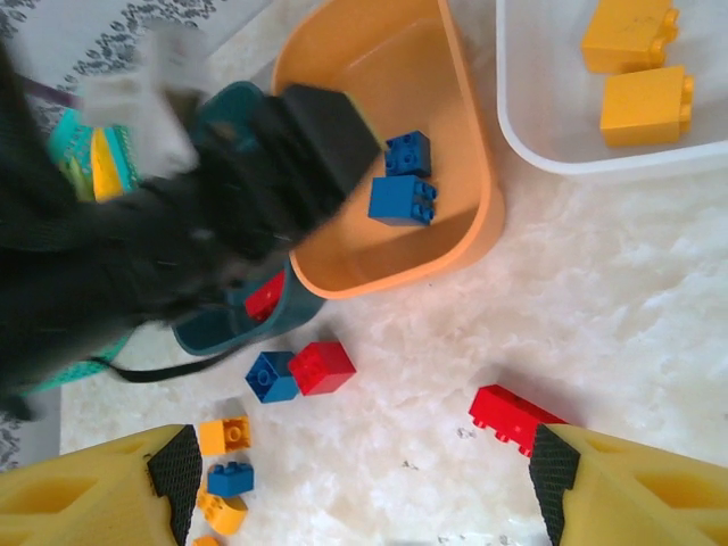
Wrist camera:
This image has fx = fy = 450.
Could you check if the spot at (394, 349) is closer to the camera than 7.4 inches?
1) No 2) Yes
1
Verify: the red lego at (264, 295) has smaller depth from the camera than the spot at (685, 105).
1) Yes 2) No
2
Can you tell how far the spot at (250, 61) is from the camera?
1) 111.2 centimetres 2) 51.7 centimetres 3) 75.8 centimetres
2
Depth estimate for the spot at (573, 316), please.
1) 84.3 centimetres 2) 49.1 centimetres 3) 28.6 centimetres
3
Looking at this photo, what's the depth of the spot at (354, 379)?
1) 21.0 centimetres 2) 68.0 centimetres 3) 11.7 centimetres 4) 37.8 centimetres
4
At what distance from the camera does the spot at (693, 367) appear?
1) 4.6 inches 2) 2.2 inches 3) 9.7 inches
3
